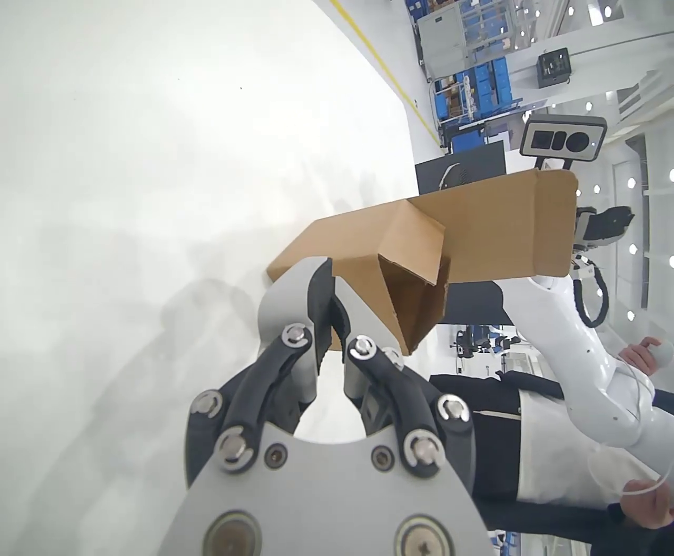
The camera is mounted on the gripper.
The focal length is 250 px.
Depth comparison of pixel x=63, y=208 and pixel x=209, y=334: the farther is pixel x=209, y=334.
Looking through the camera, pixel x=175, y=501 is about eleven centimetres away.
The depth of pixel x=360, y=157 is thirty-three centimetres.
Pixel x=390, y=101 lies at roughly forty-six centimetres from the camera.
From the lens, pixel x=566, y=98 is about four hundred eighty-four centimetres away.
